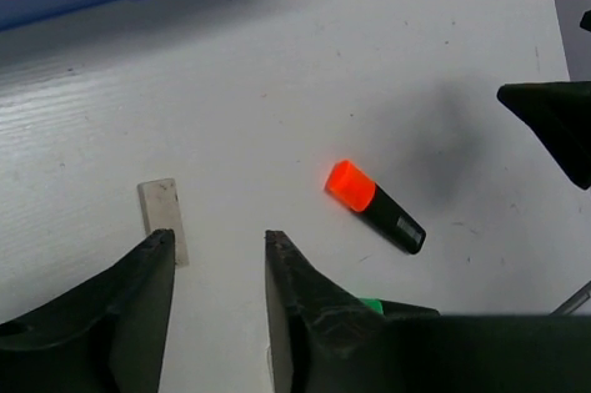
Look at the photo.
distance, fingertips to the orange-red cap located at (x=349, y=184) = 0.226 m
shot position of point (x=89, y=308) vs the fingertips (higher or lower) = lower
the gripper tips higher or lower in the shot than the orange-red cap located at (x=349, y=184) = lower
